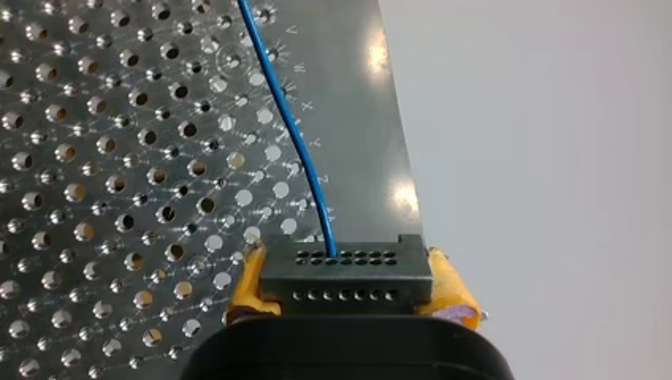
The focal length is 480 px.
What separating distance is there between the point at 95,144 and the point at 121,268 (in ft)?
0.21

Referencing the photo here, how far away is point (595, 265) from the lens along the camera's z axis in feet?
0.97

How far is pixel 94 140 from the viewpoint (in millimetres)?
239

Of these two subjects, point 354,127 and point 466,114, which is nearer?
point 354,127

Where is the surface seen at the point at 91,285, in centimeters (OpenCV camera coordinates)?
(-12.4, 4.1, 24.1)

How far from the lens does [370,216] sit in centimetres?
26.1

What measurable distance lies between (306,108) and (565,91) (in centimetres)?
15.7

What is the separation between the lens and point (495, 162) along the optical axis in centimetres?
28.4

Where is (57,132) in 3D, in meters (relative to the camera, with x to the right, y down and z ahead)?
(-0.138, -0.035, 0.237)

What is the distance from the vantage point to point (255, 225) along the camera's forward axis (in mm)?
251

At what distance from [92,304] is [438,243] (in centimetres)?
18.9

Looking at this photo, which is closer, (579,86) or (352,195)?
(352,195)

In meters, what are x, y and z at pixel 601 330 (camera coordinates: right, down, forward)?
(0.164, 0.079, 0.298)

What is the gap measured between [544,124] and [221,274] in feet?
0.68

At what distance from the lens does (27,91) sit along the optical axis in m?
0.23

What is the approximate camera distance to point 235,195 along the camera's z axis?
249mm

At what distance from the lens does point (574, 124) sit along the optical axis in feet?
0.95

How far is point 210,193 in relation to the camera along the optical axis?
24.8 centimetres

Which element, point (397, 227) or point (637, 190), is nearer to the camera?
point (397, 227)

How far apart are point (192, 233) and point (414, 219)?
0.12 m

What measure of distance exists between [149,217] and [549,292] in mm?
235
